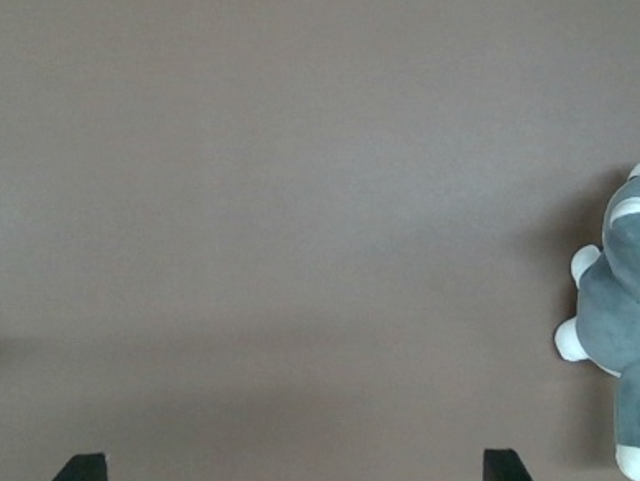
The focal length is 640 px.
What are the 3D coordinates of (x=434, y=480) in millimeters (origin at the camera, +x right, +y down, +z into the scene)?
(112, 235, 622)

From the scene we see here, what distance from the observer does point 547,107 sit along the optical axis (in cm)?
61.5

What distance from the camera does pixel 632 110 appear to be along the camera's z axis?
610mm

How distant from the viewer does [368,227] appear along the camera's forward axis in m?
0.624

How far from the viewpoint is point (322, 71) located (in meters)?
0.626

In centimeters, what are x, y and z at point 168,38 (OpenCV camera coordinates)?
(-15.1, -20.1, 63.3)

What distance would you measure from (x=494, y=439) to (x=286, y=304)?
0.243 metres

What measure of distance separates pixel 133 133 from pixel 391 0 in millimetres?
288

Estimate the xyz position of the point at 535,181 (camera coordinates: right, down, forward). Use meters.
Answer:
(0.212, -0.058, 0.616)

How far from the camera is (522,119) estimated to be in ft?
2.021

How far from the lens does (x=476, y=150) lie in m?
0.619

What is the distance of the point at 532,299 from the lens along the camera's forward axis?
617mm

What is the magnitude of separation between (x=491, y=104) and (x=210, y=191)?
0.950 ft

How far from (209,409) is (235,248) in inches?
6.35

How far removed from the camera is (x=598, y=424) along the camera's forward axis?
24.18 inches

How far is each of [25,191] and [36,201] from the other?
0.61 inches

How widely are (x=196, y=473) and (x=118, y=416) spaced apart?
0.313 feet

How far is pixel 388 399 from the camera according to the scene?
0.624m
